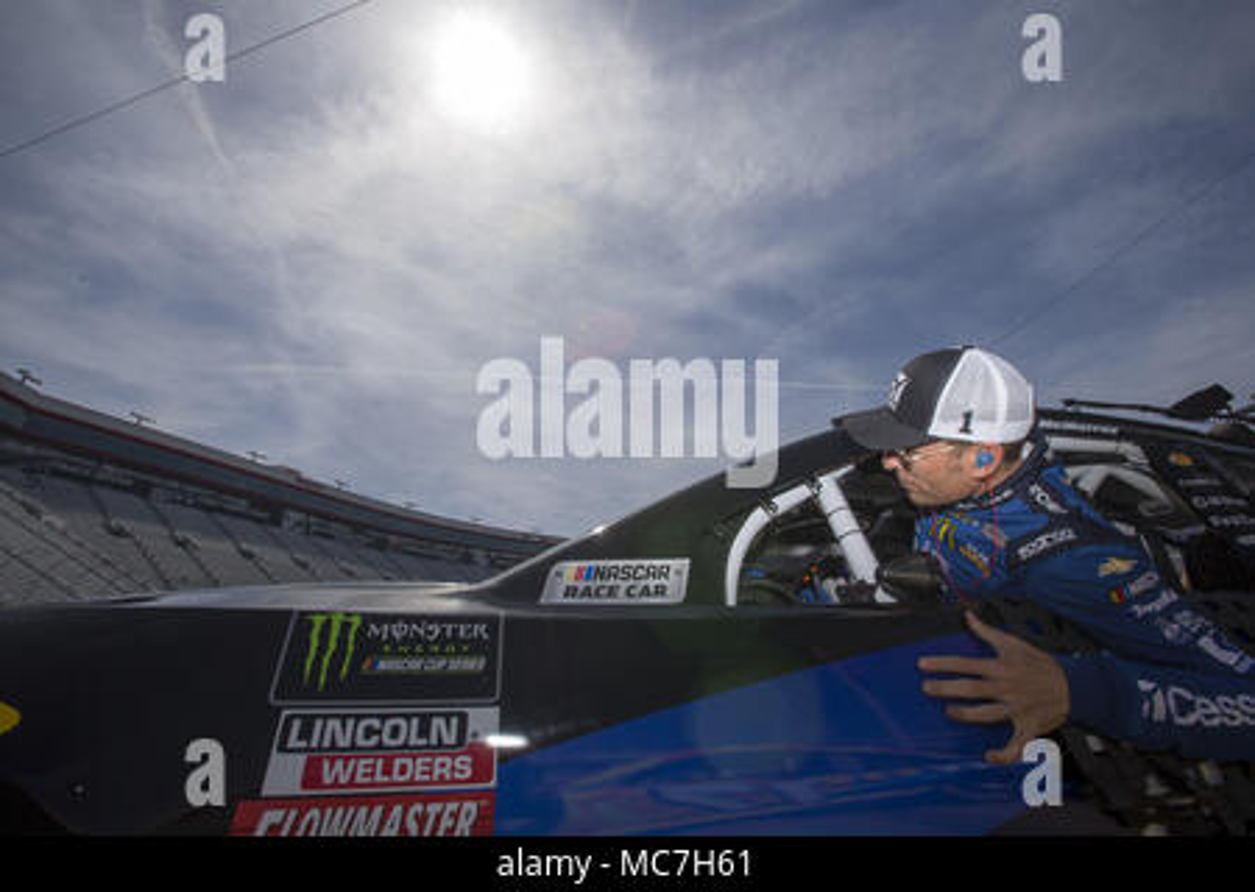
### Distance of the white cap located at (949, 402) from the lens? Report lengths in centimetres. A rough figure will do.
101 centimetres

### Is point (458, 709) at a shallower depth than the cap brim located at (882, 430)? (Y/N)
Y

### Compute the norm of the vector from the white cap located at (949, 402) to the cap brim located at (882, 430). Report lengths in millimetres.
96 millimetres

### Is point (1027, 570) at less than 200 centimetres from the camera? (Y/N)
Y

